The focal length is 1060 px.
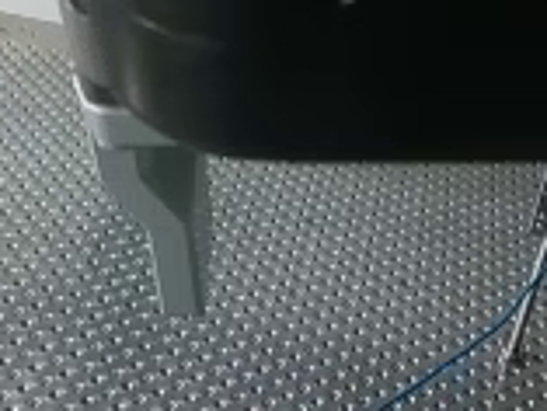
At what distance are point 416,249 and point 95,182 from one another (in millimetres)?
265

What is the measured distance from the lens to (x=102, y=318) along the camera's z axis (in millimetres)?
722

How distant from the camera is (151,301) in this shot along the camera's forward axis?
0.744 meters

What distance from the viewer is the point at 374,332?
29.33 inches

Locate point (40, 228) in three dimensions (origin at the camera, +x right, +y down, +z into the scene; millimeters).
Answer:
(-175, 17, 802)

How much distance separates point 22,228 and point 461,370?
34.1cm

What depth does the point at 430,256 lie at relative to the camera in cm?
83.6

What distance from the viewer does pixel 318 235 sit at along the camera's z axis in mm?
839

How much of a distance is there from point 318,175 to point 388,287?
0.518ft

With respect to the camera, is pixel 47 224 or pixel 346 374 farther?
pixel 47 224

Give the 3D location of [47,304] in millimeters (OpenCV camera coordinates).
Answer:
(-155, 68, 726)

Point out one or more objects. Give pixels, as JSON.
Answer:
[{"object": "thin post", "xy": [524, 315]}]

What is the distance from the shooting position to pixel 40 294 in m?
0.735

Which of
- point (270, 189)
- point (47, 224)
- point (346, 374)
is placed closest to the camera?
point (346, 374)

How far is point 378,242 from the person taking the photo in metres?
0.844

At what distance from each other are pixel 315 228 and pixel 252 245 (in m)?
0.061

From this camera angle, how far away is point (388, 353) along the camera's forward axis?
0.727 meters
